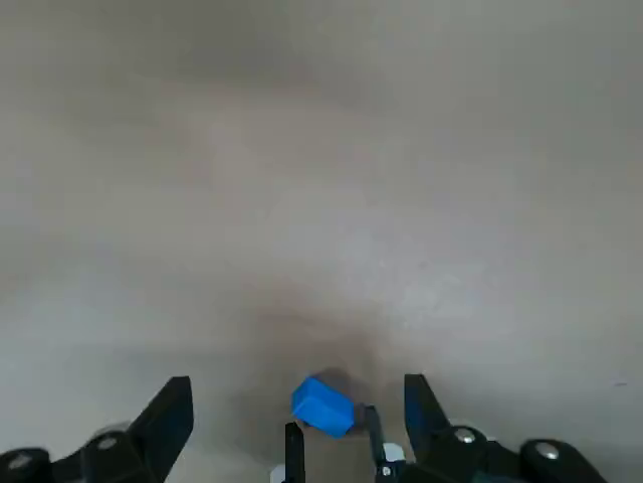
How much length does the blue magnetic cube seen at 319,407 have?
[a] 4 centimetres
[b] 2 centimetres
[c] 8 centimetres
a
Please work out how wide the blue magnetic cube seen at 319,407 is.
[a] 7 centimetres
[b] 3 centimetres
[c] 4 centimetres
b
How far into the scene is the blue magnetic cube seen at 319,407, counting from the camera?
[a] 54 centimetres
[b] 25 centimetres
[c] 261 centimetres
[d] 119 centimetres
b
